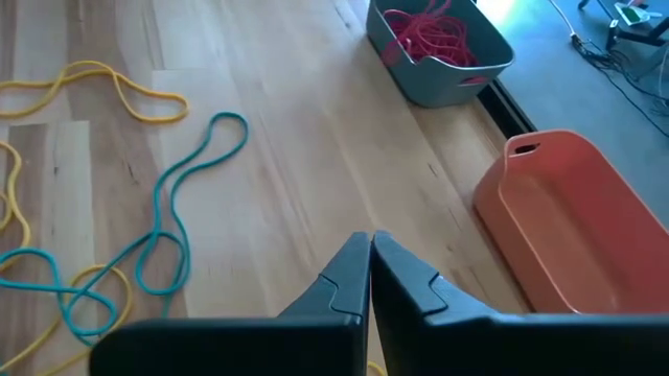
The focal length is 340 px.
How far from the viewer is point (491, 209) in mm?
264

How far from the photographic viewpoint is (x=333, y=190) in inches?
10.35

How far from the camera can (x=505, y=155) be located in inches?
9.66

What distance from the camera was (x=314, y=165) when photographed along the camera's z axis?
0.270 m

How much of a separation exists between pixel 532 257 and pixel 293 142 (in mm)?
197

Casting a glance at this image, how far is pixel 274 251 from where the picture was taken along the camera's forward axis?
226 mm

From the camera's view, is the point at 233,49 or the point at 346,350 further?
the point at 233,49

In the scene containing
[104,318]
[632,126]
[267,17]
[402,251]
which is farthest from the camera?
[632,126]

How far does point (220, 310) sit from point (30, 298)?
9.7 centimetres

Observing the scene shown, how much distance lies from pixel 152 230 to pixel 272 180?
8.6 centimetres

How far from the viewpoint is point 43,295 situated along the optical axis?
0.592 ft

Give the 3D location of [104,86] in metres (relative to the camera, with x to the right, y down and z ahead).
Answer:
(-0.182, -0.078, 0.258)

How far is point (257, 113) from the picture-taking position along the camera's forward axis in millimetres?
283

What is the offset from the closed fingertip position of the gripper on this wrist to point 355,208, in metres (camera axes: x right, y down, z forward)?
(0.001, -0.003, 0.151)

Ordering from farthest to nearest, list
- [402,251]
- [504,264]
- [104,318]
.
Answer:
[504,264]
[104,318]
[402,251]

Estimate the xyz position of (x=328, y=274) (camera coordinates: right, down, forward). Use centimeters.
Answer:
(-0.3, 1.8, 7.3)

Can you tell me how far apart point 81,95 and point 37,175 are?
71mm

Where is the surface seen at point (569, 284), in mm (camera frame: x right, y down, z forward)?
(183, 78, 269)

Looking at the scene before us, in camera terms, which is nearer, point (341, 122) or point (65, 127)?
point (65, 127)

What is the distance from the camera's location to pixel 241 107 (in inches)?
11.10

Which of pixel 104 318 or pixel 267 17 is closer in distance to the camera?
pixel 104 318

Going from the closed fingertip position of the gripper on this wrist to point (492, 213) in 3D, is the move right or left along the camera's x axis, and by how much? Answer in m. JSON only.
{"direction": "right", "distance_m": 0.108}

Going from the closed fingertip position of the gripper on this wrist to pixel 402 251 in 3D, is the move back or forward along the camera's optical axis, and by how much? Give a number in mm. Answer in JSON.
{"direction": "back", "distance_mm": 22}

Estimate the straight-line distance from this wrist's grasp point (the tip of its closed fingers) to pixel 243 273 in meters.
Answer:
0.132

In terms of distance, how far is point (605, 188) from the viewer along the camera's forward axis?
0.900 feet

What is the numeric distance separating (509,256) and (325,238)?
14.2 cm

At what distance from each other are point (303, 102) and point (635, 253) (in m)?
0.295
